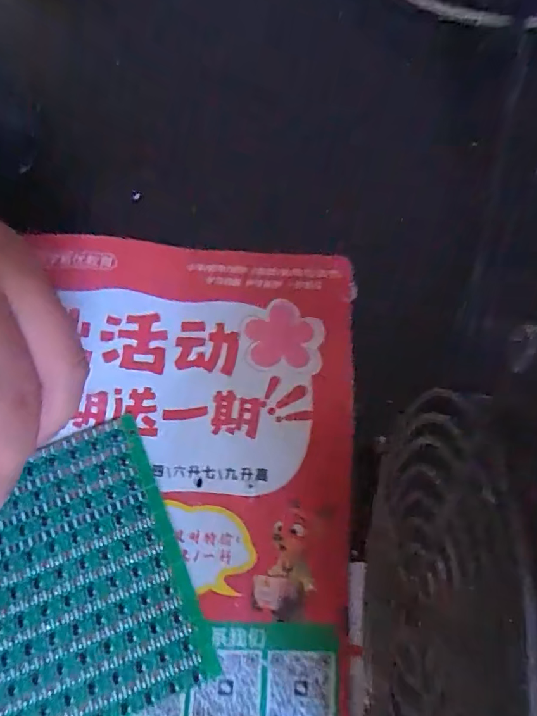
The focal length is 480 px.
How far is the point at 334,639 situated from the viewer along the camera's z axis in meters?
0.165

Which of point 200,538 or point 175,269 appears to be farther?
point 175,269

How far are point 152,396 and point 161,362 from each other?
0.048ft

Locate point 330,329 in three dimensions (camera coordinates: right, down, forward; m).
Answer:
(0.025, -0.010, 0.199)

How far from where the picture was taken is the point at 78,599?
0.164 meters

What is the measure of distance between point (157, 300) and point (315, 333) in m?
0.068

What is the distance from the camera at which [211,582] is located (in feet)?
0.551

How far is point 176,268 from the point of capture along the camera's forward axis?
8.33 inches

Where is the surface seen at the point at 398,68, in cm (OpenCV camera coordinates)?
(7.2, -15.6, 28.3)

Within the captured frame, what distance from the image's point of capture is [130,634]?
0.159m

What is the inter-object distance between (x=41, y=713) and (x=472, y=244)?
1.147 feet

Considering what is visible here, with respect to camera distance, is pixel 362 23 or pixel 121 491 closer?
pixel 121 491

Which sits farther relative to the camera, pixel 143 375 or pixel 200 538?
pixel 143 375

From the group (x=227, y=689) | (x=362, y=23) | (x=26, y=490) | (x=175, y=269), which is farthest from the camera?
(x=362, y=23)

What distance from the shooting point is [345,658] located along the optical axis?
0.534ft

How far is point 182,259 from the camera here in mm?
212

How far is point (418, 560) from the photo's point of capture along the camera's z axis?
17.8 centimetres

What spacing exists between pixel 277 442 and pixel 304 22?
0.241 meters

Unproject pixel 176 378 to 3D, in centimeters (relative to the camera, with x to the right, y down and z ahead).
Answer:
(-3.7, 1.0, 19.5)

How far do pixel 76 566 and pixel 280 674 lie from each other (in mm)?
83

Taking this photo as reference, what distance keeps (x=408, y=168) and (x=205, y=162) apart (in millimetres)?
156

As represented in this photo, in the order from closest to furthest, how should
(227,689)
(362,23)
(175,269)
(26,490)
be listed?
(227,689)
(26,490)
(175,269)
(362,23)

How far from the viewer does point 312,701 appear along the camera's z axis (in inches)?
6.14
